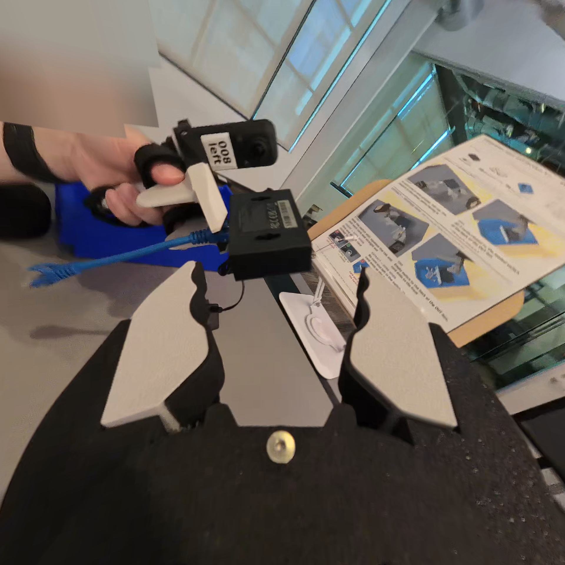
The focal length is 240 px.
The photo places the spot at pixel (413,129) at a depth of 4167 mm.
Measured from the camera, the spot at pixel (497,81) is 2196 mm away.
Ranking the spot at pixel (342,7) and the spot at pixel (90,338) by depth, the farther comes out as the spot at pixel (342,7).
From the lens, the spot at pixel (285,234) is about 159 mm away.
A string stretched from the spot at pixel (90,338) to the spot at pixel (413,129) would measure 5398 mm.
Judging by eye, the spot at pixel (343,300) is 429 mm from the camera.
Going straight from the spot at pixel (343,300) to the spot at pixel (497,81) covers 3203 mm.
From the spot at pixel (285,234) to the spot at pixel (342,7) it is 3672 mm.
